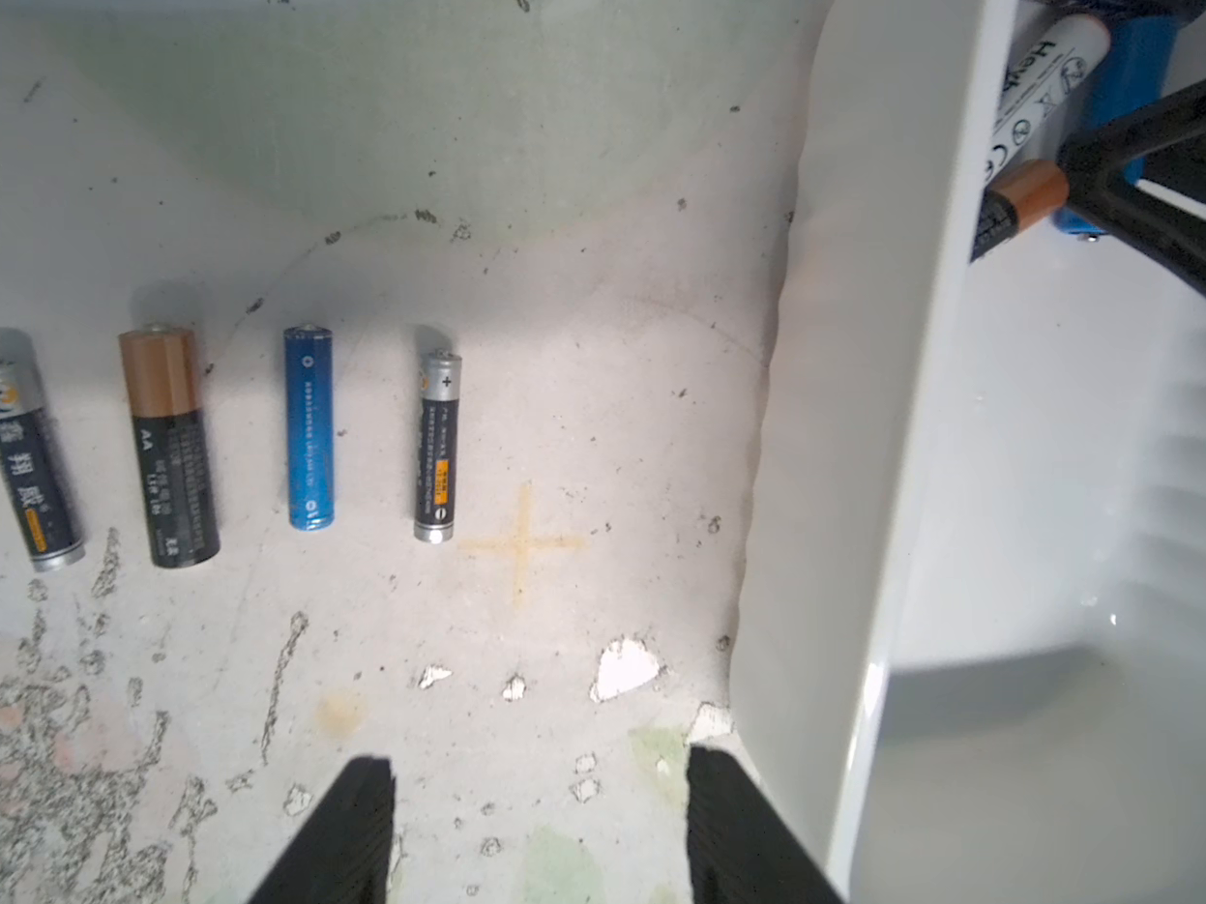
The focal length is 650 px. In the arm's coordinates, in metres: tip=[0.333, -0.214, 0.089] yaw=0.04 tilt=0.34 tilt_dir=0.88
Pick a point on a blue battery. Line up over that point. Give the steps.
Blue battery: at (304, 339)
Spot straight below the gripper: (476, 523)
Offset right in the image ≈ -0.037 m
Offset up in the image ≈ 0.049 m
Image right, in the arm's axes = (cos(yaw), sin(yaw)) = (cos(0.04), sin(0.04)) = (0.999, 0.040)
Image up, in the arm's axes = (-sin(yaw), cos(yaw)) = (-0.040, 0.999)
Move = offset right × image right + offset up × image up = -0.037 × (0.999, 0.040) + 0.049 × (-0.040, 0.999) = (-0.039, 0.047) m
Target = tip + move = (0.333, -0.214) + (-0.039, 0.047) = (0.294, -0.167) m
Length of the move = √((-0.039)² + 0.047²) = 0.061 m
Already lined up (within 0.02 m)? 0.061 ≥ 0.02, so no
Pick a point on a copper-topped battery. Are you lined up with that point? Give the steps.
Copper-topped battery: at (156, 347)
Spot straight below the gripper: (476, 523)
Offset right in the image ≈ -0.065 m
Offset up in the image ≈ 0.049 m
Image right, in the arm's axes = (cos(yaw), sin(yaw)) = (cos(0.04), sin(0.04)) = (0.999, 0.040)
Image up, in the arm's axes = (-sin(yaw), cos(yaw)) = (-0.040, 0.999)
Move = offset right × image right + offset up × image up = -0.065 × (0.999, 0.040) + 0.049 × (-0.040, 0.999) = (-0.067, 0.046) m
Target = tip + move = (0.333, -0.214) + (-0.067, 0.046) = (0.266, -0.168) m
Length of the move = √((-0.067)² + 0.046²) = 0.081 m
Lined up (within 0.02 m)? 0.081 ≥ 0.02, so no
